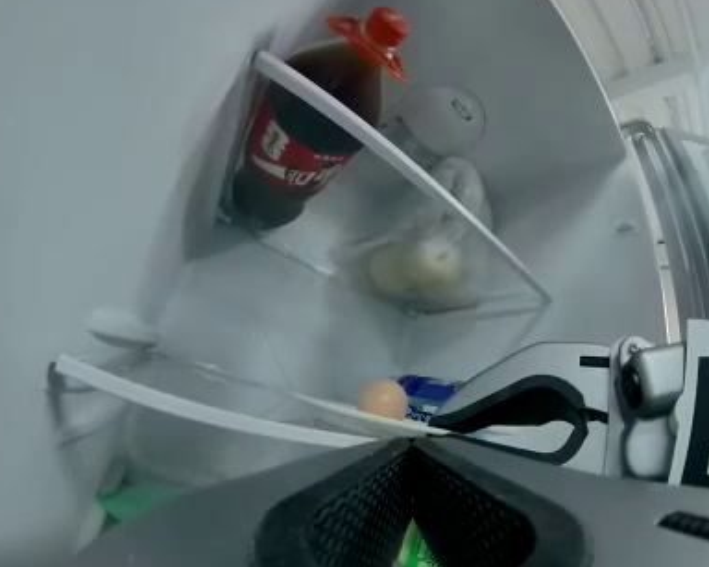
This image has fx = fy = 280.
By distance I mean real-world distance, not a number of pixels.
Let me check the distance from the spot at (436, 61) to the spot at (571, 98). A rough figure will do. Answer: 7 inches
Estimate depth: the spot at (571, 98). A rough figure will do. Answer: 10 inches
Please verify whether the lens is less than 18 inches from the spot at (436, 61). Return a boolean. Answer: true
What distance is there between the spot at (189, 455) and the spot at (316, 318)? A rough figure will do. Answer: 10 inches
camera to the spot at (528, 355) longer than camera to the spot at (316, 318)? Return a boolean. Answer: false
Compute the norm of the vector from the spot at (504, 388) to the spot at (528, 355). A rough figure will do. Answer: 1 inch
